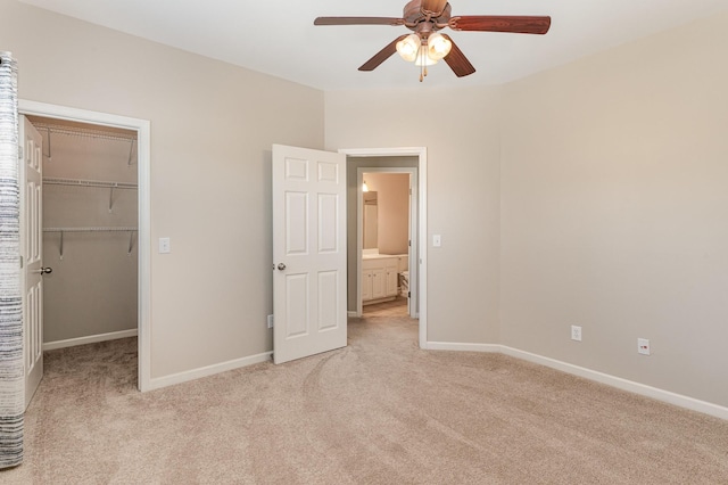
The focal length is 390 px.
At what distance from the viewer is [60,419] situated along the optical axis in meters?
2.46

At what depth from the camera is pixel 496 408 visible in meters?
2.62

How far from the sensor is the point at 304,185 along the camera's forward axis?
3604mm

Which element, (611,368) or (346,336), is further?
(346,336)

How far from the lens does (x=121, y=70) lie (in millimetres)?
2803

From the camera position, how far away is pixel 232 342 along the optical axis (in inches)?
134

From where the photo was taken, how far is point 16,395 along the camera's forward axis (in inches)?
79.2

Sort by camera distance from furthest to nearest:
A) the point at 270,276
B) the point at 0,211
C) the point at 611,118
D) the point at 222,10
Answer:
the point at 270,276, the point at 611,118, the point at 222,10, the point at 0,211

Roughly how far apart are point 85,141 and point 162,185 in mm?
2068

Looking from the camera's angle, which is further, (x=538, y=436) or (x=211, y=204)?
(x=211, y=204)

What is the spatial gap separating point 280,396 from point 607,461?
203cm

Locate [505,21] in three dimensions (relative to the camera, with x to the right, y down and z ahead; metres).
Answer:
(0.68, -1.06, 1.85)

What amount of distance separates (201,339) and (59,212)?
7.86 ft

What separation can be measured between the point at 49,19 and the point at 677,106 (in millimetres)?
4239

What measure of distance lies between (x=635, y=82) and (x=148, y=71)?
11.9ft

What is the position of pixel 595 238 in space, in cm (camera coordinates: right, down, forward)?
(187, -3, 313)

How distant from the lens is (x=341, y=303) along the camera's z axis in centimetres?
394

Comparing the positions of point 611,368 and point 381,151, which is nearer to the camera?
point 611,368

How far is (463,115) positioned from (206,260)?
2.74 meters

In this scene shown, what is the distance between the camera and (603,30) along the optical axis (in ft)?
8.95

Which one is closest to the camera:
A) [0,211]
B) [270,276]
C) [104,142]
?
[0,211]

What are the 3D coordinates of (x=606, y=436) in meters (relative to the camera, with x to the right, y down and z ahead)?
(1.41, 1.13, 2.26)

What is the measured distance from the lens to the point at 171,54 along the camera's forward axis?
3018mm
